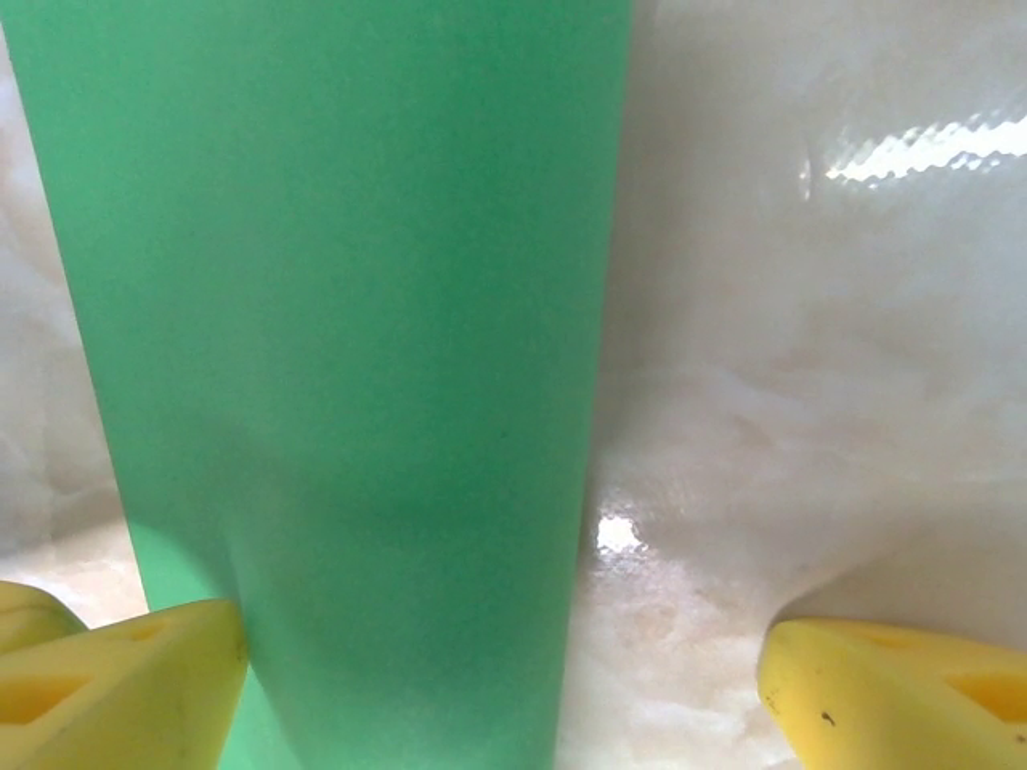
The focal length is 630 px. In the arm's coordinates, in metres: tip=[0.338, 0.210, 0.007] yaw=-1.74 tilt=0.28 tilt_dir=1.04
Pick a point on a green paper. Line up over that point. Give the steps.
Green paper: pixel (329, 209)
Where the gripper would land: (518, 630)
Offset right in the image ≈ -0.018 m
Offset up in the image ≈ 0.061 m
Image right, in the arm's axes = (cos(yaw), sin(yaw)) = (cos(-1.74), sin(-1.74)) = (-0.168, -0.986)
Image up, in the arm's axes = (-sin(yaw), cos(yaw)) = (0.986, -0.168)
Move = offset right * image right + offset up * image up = -0.018 * (-0.168, -0.986) + 0.061 * (0.986, -0.168) = (0.063, 0.007) m
Target = tip + move = (0.338, 0.210) + (0.063, 0.007) = (0.401, 0.217) m
Length of the move = sqrt(0.063^2 + 0.007^2) = 0.063 m
Lined up before the move (within 0.02 m)? 0.063 >= 0.02, so no
